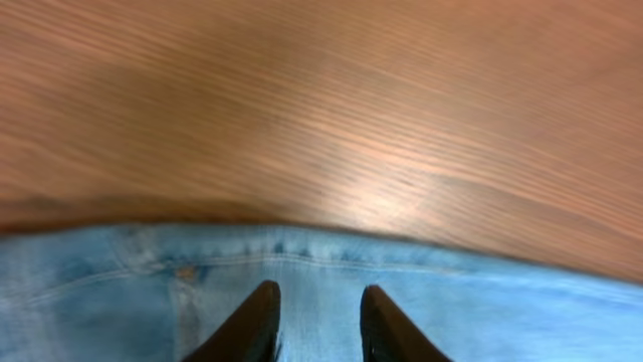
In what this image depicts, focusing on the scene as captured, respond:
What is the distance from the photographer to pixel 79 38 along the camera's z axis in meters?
0.164

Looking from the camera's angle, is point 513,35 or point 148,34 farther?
point 513,35

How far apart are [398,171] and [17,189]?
0.651ft

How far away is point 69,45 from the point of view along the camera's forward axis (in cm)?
16.4

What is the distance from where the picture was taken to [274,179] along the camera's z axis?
0.178 metres

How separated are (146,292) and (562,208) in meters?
0.245

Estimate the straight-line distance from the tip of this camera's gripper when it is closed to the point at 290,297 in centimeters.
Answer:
9.2

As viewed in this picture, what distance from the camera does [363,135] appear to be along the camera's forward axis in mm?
182

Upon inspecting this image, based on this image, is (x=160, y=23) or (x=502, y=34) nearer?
(x=160, y=23)

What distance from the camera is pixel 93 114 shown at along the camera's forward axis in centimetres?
16.6

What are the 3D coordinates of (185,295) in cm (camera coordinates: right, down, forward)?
(-7.4, 6.1, 17.4)

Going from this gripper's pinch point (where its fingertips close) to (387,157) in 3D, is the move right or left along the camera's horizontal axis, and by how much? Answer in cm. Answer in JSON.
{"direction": "right", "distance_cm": 3.7}

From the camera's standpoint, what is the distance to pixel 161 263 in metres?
0.172

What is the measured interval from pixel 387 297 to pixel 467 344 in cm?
14.9

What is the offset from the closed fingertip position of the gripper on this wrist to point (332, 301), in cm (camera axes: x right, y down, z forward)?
(0.6, 3.3, 8.8)

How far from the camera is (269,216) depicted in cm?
17.8

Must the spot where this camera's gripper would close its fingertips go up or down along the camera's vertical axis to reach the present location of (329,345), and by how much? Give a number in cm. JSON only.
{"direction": "down", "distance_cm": 5.9}

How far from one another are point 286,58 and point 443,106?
0.303 ft

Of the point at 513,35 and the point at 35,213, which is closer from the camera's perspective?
the point at 35,213

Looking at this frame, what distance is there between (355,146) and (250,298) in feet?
0.388

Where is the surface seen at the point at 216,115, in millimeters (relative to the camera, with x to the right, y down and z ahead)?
(-56, -35, 173)

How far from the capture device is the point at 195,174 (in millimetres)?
173

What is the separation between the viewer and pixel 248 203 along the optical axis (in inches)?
6.94

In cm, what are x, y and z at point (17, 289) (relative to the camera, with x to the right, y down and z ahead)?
(-15.2, 5.4, 16.2)

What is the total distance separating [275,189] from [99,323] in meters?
0.116
